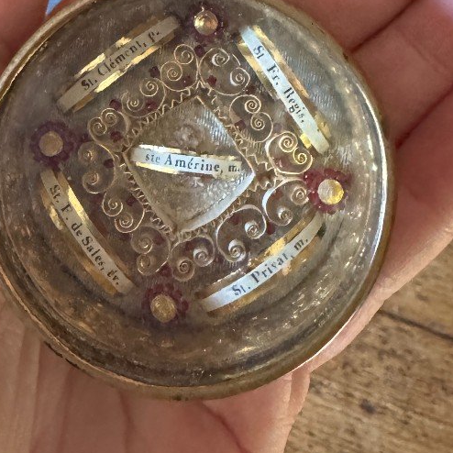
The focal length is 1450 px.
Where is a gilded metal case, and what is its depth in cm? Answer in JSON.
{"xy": [182, 183], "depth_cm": 23.5}
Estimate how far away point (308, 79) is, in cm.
23.1
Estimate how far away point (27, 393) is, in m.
0.230
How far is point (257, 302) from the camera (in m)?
0.230
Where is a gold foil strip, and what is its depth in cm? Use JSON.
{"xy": [81, 231], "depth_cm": 23.1}
